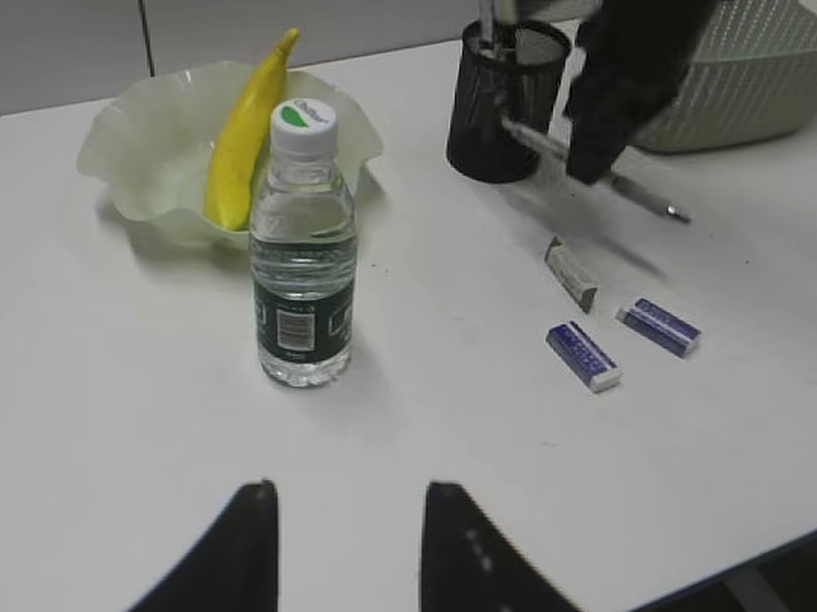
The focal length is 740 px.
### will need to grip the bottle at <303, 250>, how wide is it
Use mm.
56

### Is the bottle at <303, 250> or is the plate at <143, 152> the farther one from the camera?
plate

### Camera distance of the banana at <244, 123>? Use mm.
567

